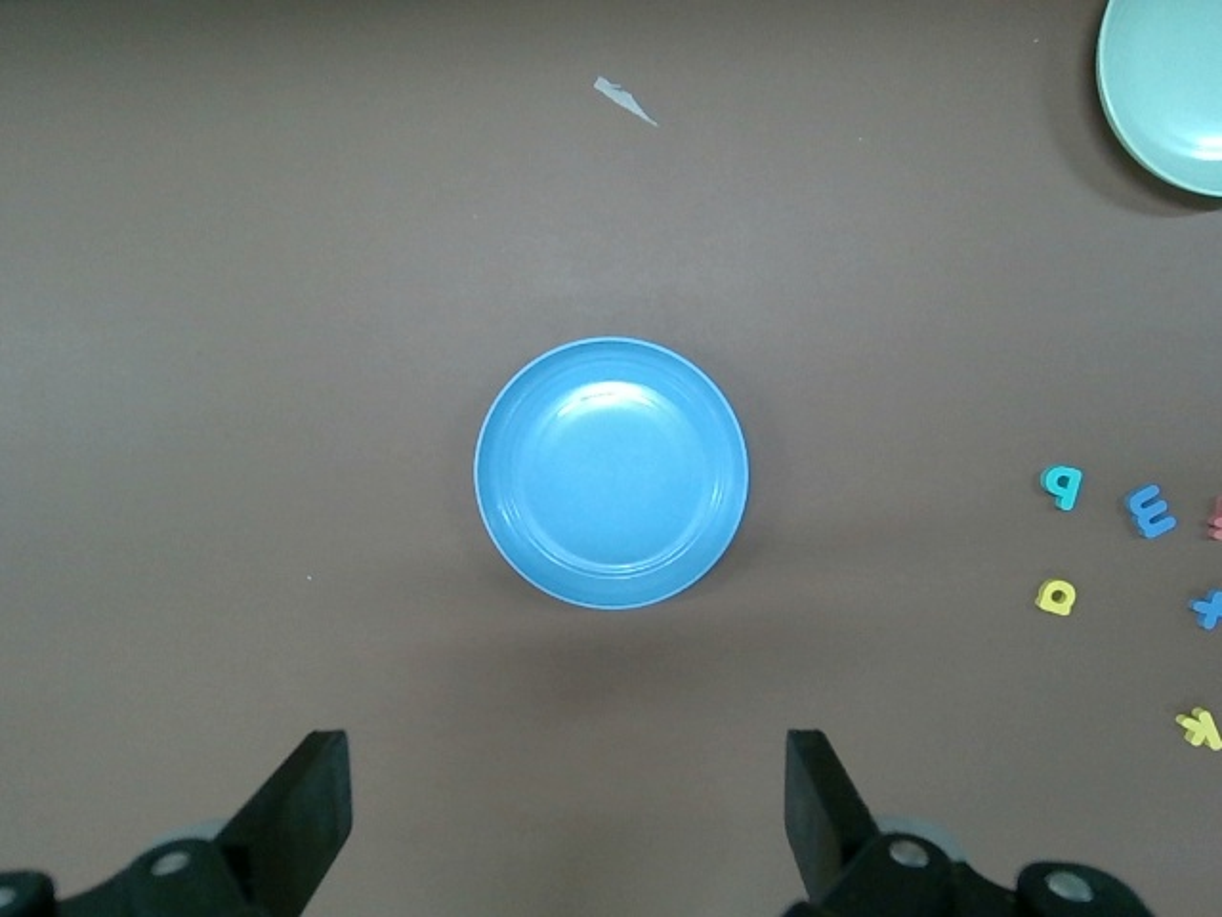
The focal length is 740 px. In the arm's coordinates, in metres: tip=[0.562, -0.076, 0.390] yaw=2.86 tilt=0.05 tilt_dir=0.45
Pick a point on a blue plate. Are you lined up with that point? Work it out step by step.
Blue plate: pixel (608, 449)
Going straight down, the gripper lands at: (624, 484)
Gap right in the picture ≈ -0.012 m
Gap up in the picture ≈ 0.026 m
Picture right, in the arm's axes = (cos(yaw), sin(yaw)) = (cos(2.86), sin(2.86)) = (-0.961, 0.278)
Picture up, in the arm's axes = (-sin(yaw), cos(yaw)) = (-0.278, -0.961)
Move = gap right * picture right + gap up * picture up = -0.012 * (-0.961, 0.278) + 0.026 * (-0.278, -0.961) = (0.004, -0.028) m
New position = tip + move = (0.562, -0.076) + (0.004, -0.028) = (0.566, -0.104) m
Distance to move = sqrt(0.004^2 + (-0.028)^2) = 0.028 m
Lined up (within 0.02 m)? 0.028 >= 0.02, so no
